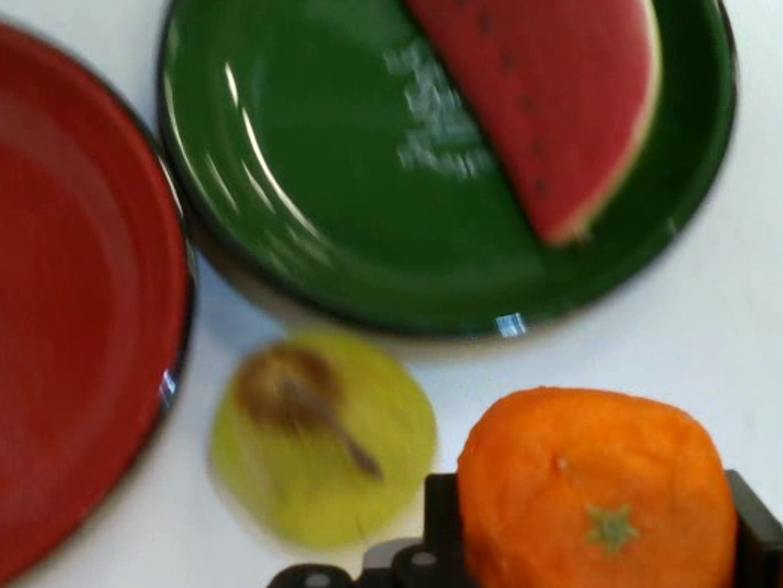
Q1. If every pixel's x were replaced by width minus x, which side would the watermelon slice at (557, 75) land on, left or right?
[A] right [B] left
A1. [B] left

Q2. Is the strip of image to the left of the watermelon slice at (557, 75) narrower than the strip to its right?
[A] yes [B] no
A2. [B] no

